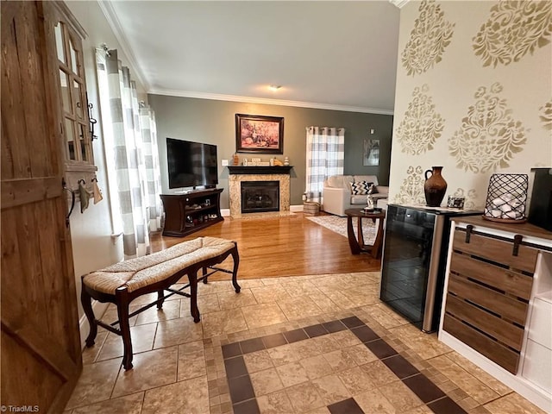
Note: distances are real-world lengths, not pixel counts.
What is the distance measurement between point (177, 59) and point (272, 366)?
3870mm

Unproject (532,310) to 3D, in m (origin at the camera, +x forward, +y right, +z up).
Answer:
(1.15, 1.19, -0.48)

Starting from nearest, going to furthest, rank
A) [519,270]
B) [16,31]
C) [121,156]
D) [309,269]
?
[16,31]
[519,270]
[121,156]
[309,269]

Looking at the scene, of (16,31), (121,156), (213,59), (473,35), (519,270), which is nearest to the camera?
(16,31)

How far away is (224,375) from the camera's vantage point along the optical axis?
4.39 ft

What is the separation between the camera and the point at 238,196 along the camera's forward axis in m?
5.61

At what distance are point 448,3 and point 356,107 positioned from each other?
15.6 ft

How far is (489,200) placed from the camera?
1.41 m

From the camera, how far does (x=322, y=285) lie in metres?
2.35

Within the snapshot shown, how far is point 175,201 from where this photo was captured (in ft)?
12.9

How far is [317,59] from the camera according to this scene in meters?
3.47

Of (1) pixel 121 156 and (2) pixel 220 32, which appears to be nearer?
(1) pixel 121 156

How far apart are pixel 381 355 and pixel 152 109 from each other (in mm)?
4909

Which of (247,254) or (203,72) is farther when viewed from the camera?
(203,72)

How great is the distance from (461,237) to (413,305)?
0.63 metres

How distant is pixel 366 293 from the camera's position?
2.21m

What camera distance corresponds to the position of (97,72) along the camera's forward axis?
6.91 ft

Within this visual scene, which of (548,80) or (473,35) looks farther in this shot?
(473,35)

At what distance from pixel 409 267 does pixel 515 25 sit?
1.57m

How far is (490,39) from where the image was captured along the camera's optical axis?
4.95ft

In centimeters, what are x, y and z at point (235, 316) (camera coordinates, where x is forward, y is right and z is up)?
(186, -31, -83)

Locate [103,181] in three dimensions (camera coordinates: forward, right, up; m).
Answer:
(2.16, -1.50, 0.22)

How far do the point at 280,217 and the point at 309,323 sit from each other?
149 inches
